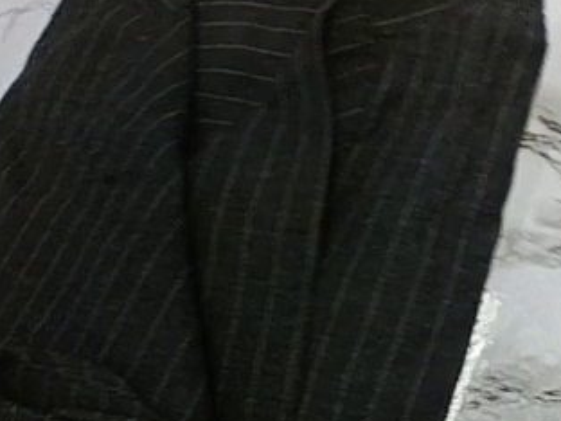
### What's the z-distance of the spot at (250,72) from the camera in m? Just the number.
0.258

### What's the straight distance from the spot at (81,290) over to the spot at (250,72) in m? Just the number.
0.113

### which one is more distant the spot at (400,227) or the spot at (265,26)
spot at (265,26)

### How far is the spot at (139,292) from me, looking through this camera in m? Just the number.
0.207

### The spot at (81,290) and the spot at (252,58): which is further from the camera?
spot at (252,58)

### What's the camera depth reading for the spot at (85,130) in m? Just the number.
0.254

